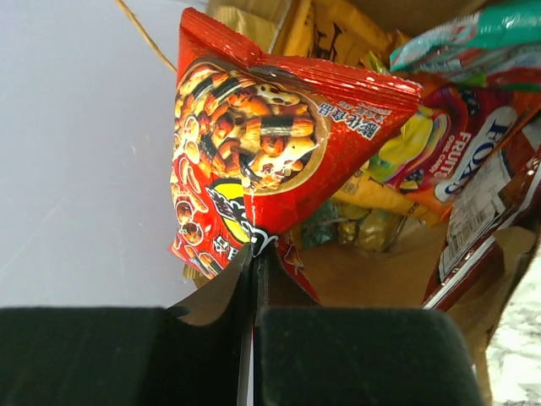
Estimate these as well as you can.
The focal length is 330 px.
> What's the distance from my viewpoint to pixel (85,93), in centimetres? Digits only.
37.2
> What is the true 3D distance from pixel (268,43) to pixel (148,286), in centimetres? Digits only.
24.9
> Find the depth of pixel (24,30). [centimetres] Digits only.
36.5
